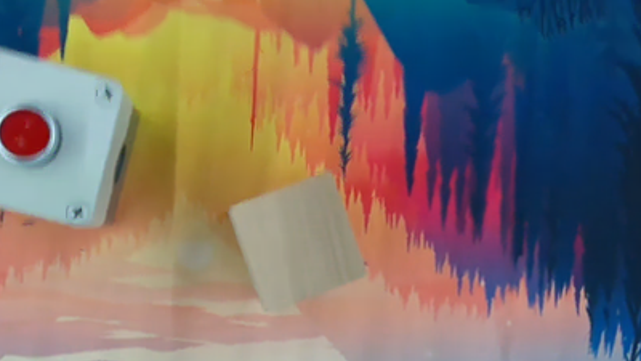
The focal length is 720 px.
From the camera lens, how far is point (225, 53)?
1.450ft

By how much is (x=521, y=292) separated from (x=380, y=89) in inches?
6.03

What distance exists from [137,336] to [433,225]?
0.636 feet

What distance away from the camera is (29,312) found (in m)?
0.416

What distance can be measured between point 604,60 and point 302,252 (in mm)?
234

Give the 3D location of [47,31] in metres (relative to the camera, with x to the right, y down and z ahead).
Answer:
(-0.163, -0.089, 0.428)

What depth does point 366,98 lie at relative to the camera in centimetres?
45.3

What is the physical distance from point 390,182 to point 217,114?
4.49 inches

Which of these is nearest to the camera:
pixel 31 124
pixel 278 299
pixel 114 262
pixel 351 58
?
pixel 31 124

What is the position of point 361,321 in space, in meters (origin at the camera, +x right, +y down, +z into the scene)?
(0.025, 0.087, 0.444)

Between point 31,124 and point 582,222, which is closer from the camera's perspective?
point 31,124

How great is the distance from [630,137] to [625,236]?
2.43 inches

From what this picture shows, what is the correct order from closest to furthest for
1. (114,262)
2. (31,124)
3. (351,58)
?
(31,124), (114,262), (351,58)

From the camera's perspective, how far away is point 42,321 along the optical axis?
417mm

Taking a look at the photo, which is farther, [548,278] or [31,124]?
[548,278]

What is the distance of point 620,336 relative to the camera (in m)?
0.466

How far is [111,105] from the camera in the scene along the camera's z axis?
351 millimetres

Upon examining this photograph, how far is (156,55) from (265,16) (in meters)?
0.070

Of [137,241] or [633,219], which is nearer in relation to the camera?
[137,241]

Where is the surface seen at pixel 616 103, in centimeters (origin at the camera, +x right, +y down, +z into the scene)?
(18.2, -4.7, 47.4)

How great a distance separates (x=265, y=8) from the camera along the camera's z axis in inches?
17.60

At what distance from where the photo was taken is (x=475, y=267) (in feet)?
1.489

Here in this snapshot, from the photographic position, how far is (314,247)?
387 mm
